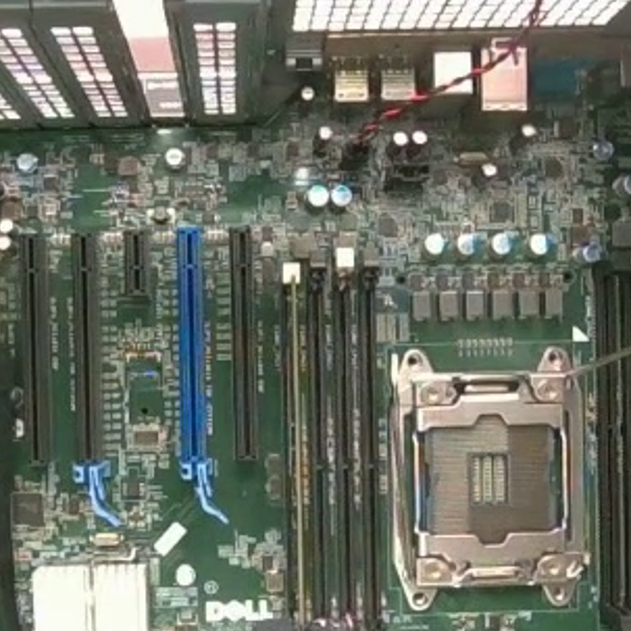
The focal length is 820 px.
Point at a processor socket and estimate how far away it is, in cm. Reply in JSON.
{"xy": [484, 444], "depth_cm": 32.4}
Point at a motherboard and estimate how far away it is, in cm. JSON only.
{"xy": [313, 386], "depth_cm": 32.2}
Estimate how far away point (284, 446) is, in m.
0.326
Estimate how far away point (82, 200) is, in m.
0.326
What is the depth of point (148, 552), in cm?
32.6
